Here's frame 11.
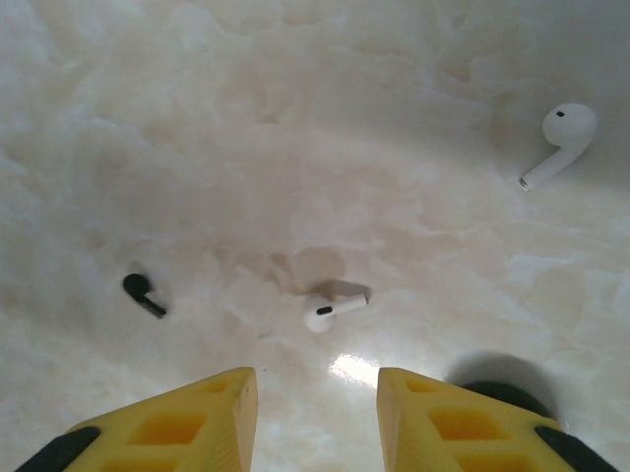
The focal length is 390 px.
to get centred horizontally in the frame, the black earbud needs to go right.
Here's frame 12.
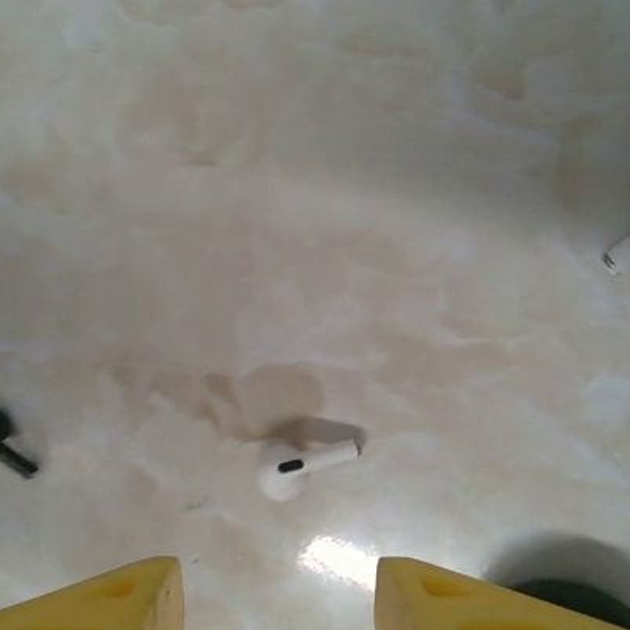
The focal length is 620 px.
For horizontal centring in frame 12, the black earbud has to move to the right.
